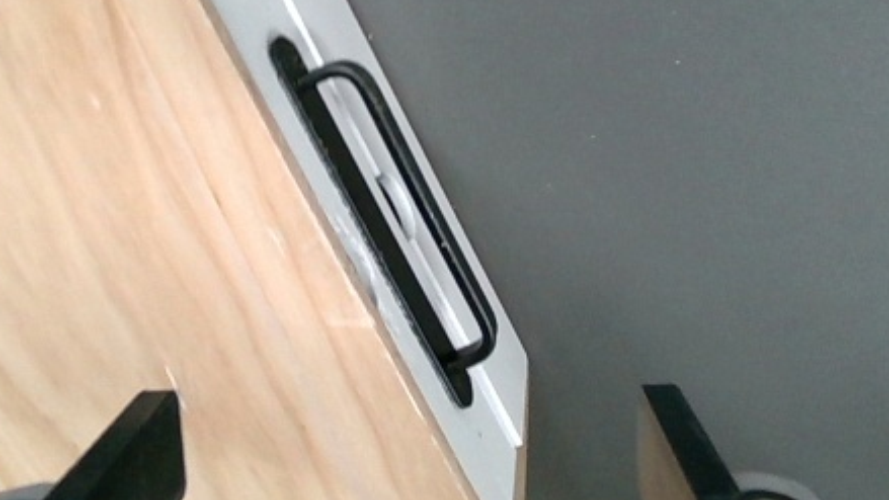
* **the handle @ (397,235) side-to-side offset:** Left 2cm
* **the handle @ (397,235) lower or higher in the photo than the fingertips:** Higher
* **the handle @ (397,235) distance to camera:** 41cm
